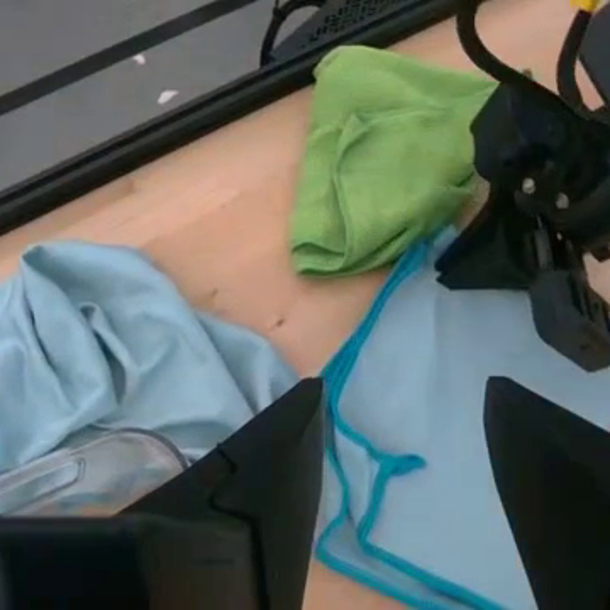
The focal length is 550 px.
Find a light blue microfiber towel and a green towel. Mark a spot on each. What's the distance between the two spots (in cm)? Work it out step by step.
Light blue microfiber towel: at (99, 354), depth ≈ 32.0 cm
Green towel: at (388, 175), depth ≈ 38.1 cm
Offset in the image plane ≈ 21.1 cm
Depth offset = 38.1 - 32.0 = 6.1 cm
Distance = sqrt(offset in the image plane^2 + depth offset^2) = sqrt(21.1^2 + 6.1^2) = 22.0 cm
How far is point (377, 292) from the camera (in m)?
0.37
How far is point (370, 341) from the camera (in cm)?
36.1
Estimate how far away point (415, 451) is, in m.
0.33
